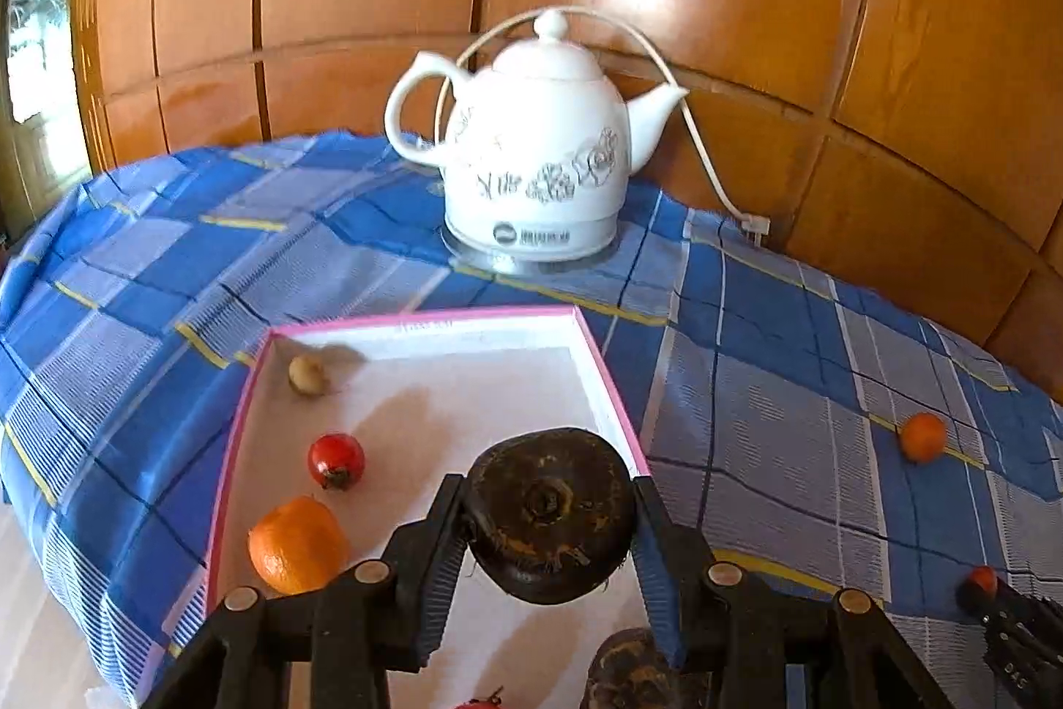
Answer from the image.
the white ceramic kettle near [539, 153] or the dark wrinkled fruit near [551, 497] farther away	white ceramic kettle
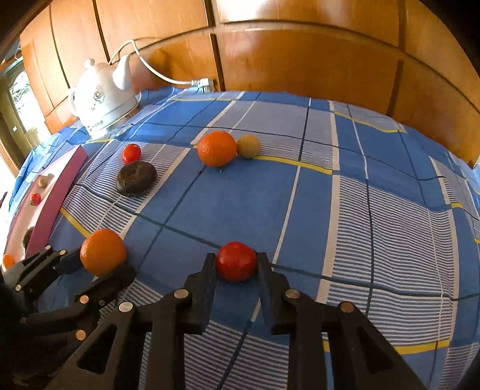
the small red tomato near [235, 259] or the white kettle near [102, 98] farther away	white kettle
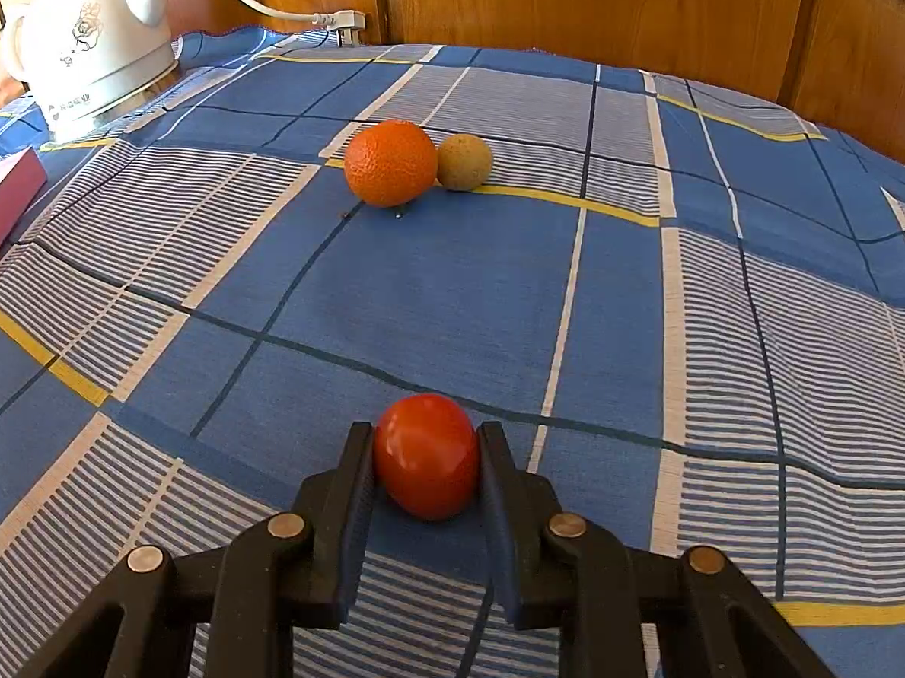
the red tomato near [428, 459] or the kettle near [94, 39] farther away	kettle
